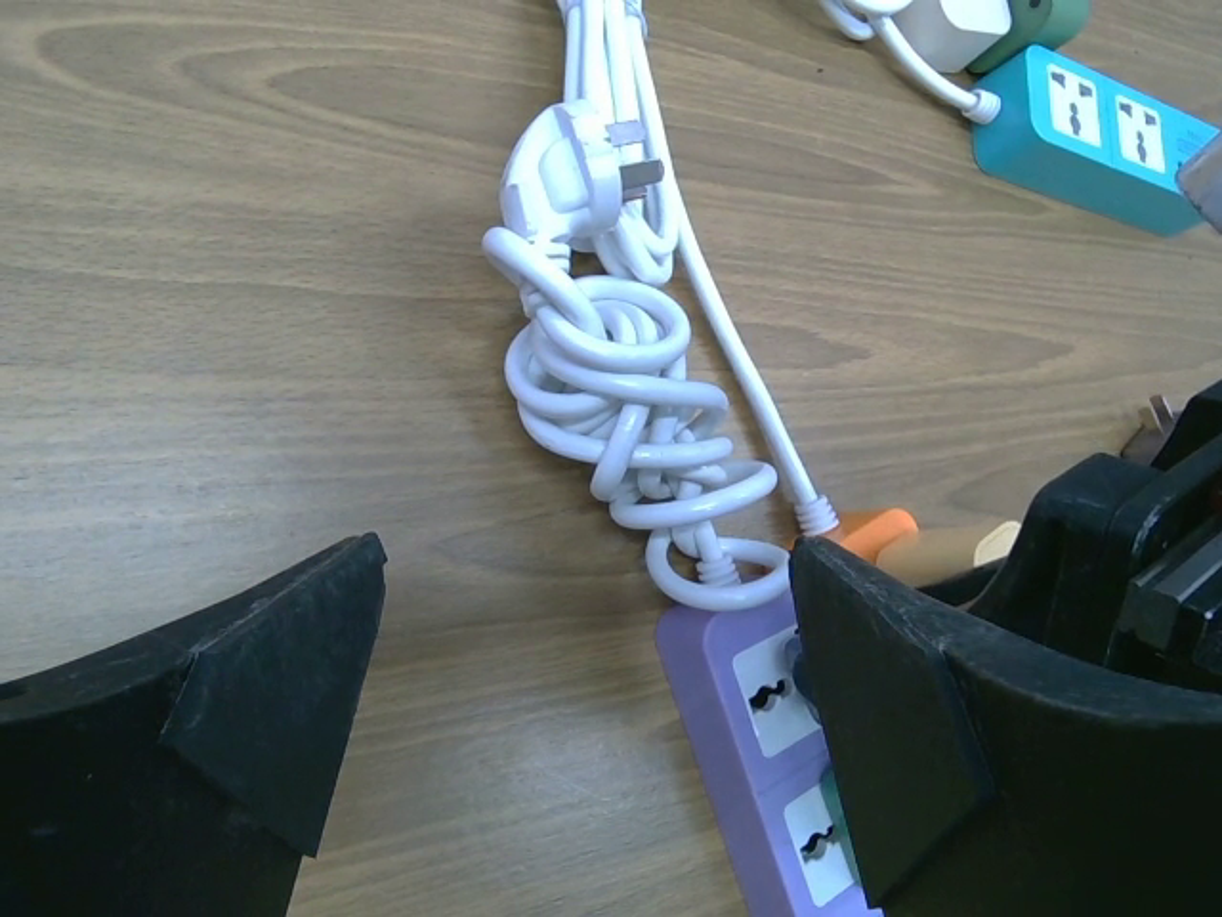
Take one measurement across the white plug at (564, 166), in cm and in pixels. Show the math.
Real size ~ 3.3 cm
Edges: (527, 129), (618, 220)
Apparent size = sqrt((618 - 527)**2 + (220 - 129)**2) = 129 px
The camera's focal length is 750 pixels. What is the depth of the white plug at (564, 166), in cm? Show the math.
Depth = focal length * real size / apparent size = 750 * 3.3 / 129 = 19.2 cm
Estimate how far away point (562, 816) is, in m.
0.231
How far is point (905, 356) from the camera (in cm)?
31.9
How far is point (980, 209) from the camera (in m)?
0.354
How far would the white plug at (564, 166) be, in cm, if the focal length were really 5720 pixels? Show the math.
Depth = focal length * real size / apparent size = 5720 * 3.3 / 129 = 146.3 cm
